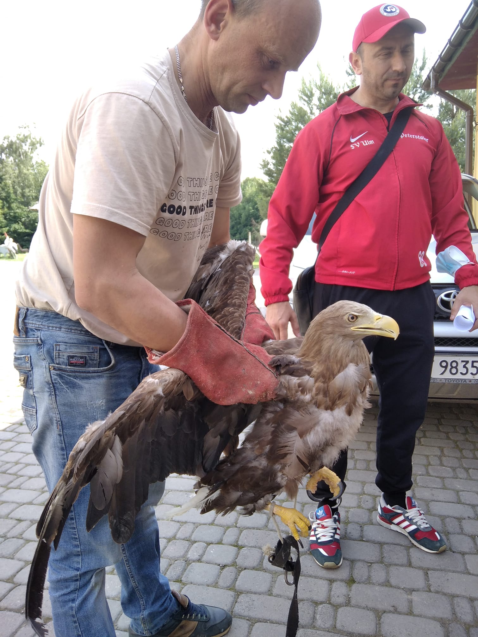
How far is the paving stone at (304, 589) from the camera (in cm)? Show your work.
Endpoints: (275, 583), (328, 592)
Physical size ≈ 34.9 cm
Size in pixels = √((328 − 275)² + (592 − 583)²) = 54 px
Focal length ≈ 450 px
Distance from the camera = focal length × physical size ÷ size in pixels = 450 × 34.9 ÷ 54 = 290.8 cm
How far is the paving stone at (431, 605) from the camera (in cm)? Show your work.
Endpoints: (412, 603), (451, 606)
Physical size ≈ 23.5 cm
Size in pixels = √((451 − 412)² + (606 − 603)²) = 39 px
Distance from the camera = focal length × physical size ÷ size in pixels = 450 × 23.5 ÷ 39 = 271.2 cm
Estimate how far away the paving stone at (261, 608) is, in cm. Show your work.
Endpoints: (236, 603), (287, 611)
Physical size ≈ 32.2 cm
Size in pixels = √((287 − 236)² + (611 − 603)²) = 52 px
Distance from the camera = focal length × physical size ÷ size in pixels = 450 × 32.2 ÷ 52 = 278.7 cm
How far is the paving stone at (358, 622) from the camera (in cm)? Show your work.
Endpoints: (336, 617), (376, 623)
Physical size ≈ 23.4 cm
Size in pixels = √((376 − 336)² + (623 − 617)²) = 40 px
Distance from the camera = focal length × physical size ÷ size in pixels = 450 × 23.4 ÷ 40 = 263.2 cm
